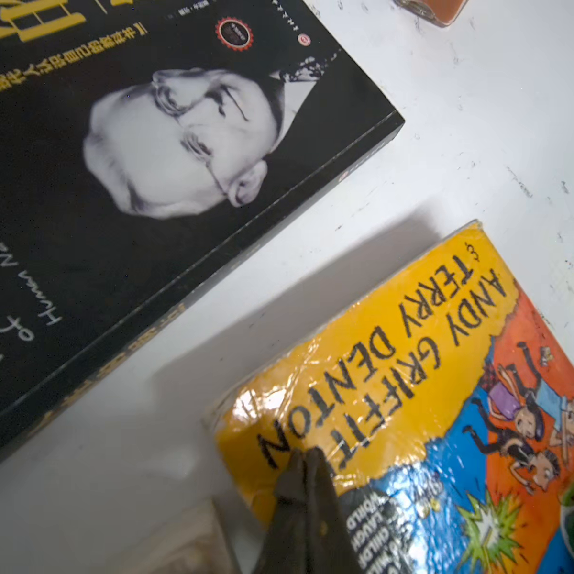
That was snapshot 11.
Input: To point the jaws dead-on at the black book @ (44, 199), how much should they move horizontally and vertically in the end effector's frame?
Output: Left 8 cm, then up 7 cm.
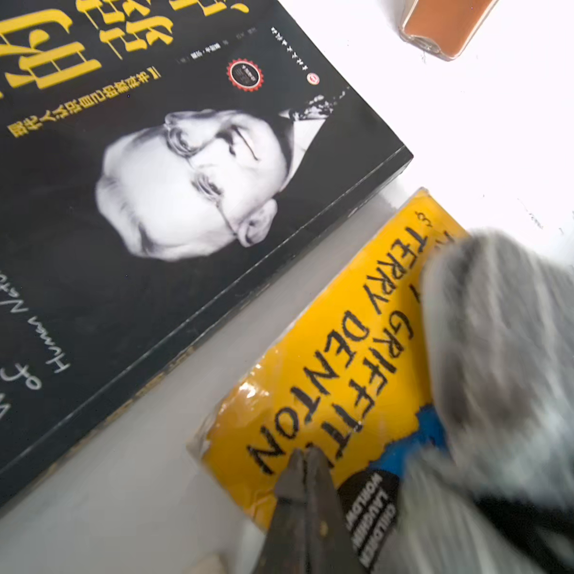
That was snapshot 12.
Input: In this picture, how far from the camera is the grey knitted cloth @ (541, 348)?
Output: 8 cm.
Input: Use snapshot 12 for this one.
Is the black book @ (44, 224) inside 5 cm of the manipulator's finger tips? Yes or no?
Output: No.
